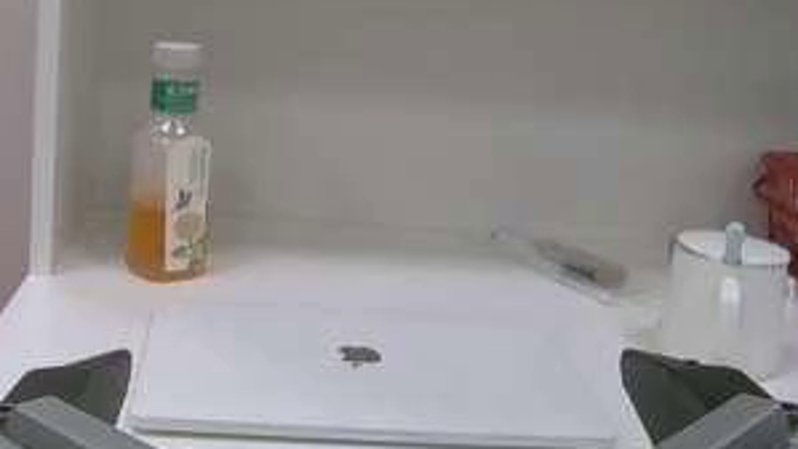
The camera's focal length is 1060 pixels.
The real width of the bottle seen at column 169, row 153 is roughly 6.6 centimeters.
Taking its longest dimension, the bottle seen at column 169, row 153 measures about 20.3 centimeters.
From where the picture was taken, the bottle seen at column 169, row 153 is about 88.7 centimeters away.
